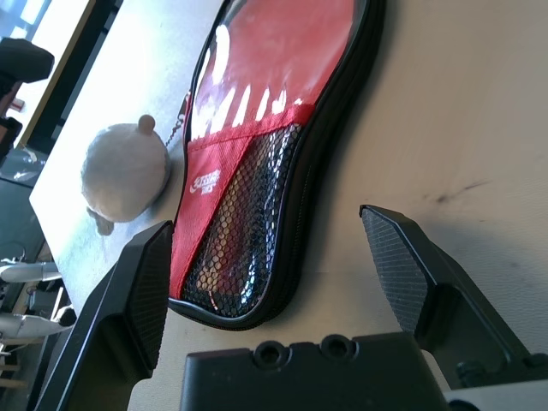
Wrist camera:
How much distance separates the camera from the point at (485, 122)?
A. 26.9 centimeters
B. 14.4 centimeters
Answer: B
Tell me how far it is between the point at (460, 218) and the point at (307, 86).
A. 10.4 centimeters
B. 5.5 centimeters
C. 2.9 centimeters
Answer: A
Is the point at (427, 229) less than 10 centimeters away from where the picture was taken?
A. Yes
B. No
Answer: B
